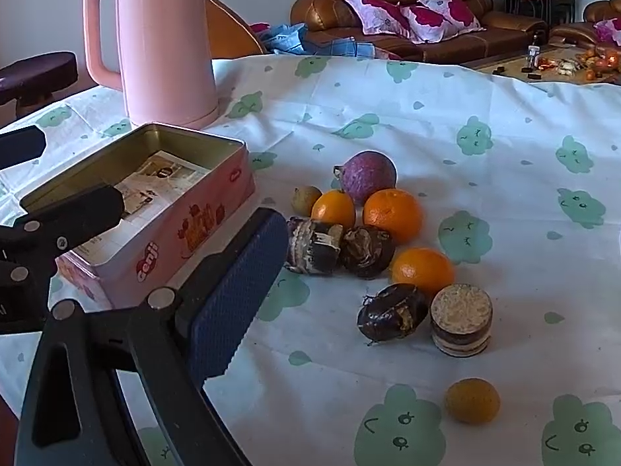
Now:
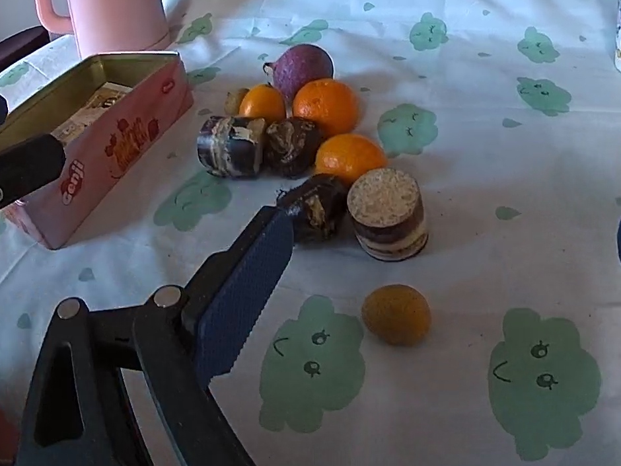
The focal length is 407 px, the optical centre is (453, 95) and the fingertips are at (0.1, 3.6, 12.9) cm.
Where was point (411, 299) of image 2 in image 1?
[487, 390]
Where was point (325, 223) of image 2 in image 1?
[411, 328]
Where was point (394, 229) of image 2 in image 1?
[470, 335]
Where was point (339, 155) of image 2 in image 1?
[416, 267]
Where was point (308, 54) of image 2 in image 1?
[375, 163]
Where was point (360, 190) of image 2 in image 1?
[441, 302]
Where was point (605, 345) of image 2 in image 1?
out of view
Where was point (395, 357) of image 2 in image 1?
[468, 433]
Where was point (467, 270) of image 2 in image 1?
[523, 365]
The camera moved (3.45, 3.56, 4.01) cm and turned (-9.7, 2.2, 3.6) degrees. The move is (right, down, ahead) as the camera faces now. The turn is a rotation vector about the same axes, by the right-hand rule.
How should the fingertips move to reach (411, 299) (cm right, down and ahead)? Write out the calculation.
In image 1: (487, 390)
Lens distortion: too large to triangulate
Estimated depth ≈ 14.5 cm
Right of the camera ≈ -1.6 cm
Down from the camera ≈ 8.0 cm
Offset = (right, down, depth) − fingertips = (-1.6, 8.0, 14.5) − (0.1, 3.6, 12.9) = (-1.7, 4.4, 1.6) cm
Is that point where the fingertips would close? no
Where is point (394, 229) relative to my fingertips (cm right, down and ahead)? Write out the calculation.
In image 1: (470, 335)
Lens distortion: too large to triangulate
Estimated depth ≈ 16.9 cm
Right of the camera ≈ -2.6 cm
Down from the camera ≈ 5.8 cm
Offset = (right, down, depth) − fingertips = (-2.6, 5.8, 16.9) − (0.1, 3.6, 12.9) = (-2.7, 2.2, 4.0) cm
Is that point where the fingertips would close? no
